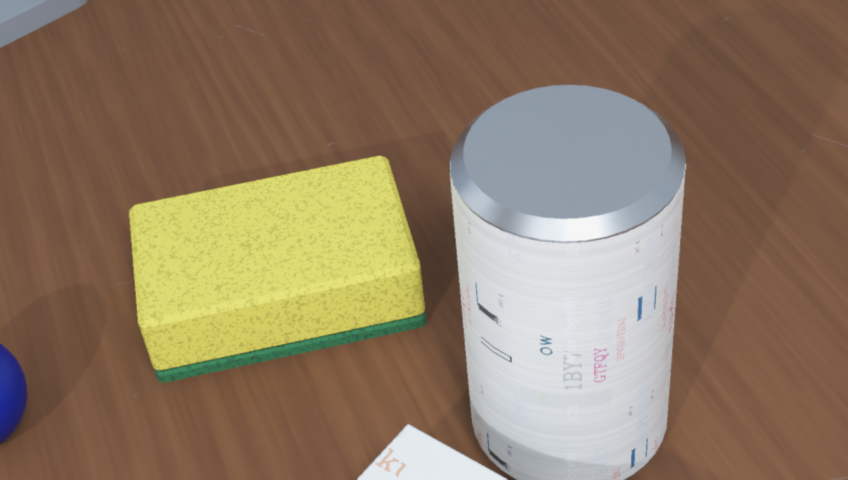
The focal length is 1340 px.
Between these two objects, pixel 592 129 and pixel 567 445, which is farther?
pixel 567 445

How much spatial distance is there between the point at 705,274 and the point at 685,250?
1.4 centimetres

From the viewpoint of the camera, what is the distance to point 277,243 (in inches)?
19.19

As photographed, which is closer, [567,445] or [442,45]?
[567,445]

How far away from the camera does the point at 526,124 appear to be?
15.13 inches

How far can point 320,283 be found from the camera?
0.47m

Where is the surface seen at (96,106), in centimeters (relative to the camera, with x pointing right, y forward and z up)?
(-14.9, 61.0, 6.1)

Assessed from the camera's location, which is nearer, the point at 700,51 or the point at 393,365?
the point at 393,365

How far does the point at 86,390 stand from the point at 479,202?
0.641ft

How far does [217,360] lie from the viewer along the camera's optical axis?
1.590 ft

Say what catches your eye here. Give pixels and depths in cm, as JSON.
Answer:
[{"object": "can", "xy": [568, 279], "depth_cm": 36.5}]

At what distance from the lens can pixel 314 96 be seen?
1.976ft

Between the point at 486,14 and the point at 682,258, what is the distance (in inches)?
7.23

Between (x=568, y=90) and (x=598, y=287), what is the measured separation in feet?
0.21

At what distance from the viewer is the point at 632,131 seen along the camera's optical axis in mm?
378

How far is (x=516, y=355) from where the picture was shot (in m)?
0.39

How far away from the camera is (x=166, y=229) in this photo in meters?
0.50

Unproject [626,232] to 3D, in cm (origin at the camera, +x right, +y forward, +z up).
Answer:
(5.4, 35.6, 0.2)
